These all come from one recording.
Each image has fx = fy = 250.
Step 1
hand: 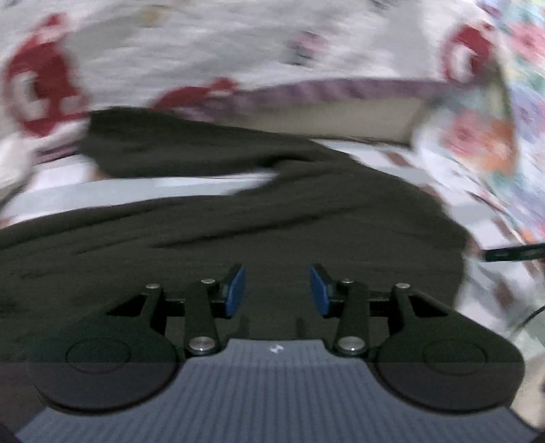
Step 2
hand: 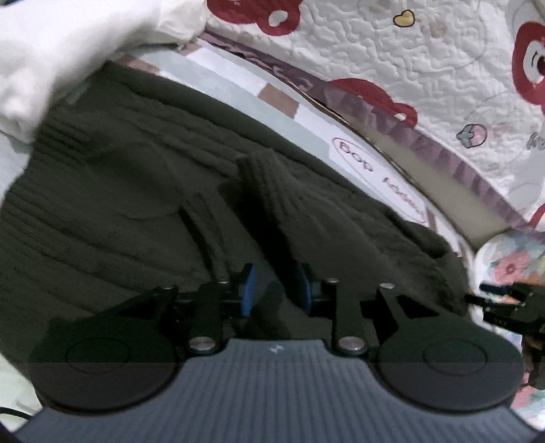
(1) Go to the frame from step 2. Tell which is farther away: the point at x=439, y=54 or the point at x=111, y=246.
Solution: the point at x=439, y=54
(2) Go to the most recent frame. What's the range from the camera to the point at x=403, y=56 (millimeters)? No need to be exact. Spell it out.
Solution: three hundred twenty-eight millimetres
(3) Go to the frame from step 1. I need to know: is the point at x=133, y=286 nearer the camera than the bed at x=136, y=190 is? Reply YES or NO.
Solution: YES
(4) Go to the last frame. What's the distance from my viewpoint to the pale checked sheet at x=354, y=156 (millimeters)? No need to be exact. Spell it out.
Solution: four hundred thirty millimetres
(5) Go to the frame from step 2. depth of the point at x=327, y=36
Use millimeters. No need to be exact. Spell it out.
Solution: three hundred fifty millimetres
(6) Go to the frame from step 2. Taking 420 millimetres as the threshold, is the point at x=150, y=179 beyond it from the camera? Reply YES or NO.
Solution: NO
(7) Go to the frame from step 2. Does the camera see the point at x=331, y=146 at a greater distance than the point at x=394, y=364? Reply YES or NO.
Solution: YES
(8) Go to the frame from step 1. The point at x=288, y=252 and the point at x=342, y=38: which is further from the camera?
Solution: the point at x=342, y=38
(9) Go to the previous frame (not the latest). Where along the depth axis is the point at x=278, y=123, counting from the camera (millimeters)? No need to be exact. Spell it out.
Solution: four hundred eighty millimetres
